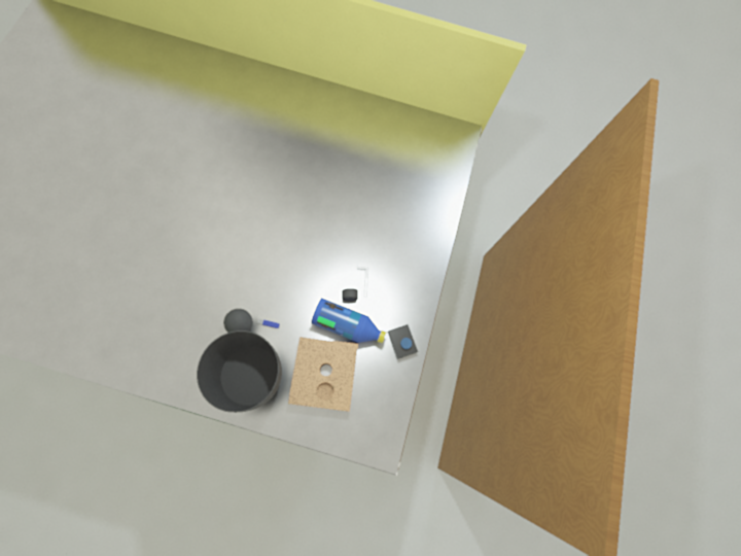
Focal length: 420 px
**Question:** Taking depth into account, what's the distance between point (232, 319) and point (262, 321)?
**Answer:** 8.5cm.

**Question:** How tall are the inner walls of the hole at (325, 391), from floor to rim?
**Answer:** 1.3cm.

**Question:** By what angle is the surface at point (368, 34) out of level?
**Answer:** 90 deg.

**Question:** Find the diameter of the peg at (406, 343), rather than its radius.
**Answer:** 2.6cm.

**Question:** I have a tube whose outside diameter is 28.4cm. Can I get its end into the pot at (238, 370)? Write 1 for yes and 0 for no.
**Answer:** 0

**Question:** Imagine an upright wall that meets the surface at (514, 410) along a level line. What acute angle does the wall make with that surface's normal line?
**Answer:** 90 deg.

